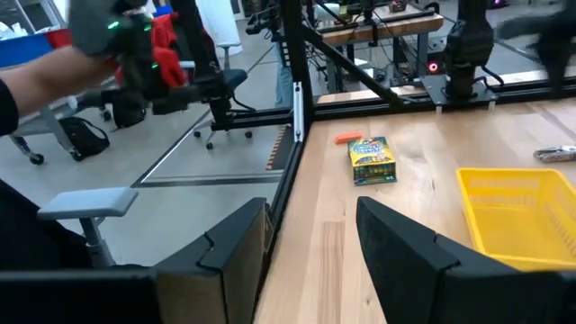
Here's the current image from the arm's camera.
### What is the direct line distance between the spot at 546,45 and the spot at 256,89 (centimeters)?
336.1cm

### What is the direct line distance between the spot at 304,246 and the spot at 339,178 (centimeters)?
16.2cm

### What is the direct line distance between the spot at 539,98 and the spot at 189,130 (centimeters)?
305.5cm

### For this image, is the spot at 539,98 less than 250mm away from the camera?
no

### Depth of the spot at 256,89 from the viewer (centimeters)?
356.9cm

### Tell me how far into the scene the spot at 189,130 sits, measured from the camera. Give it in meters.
3.210m

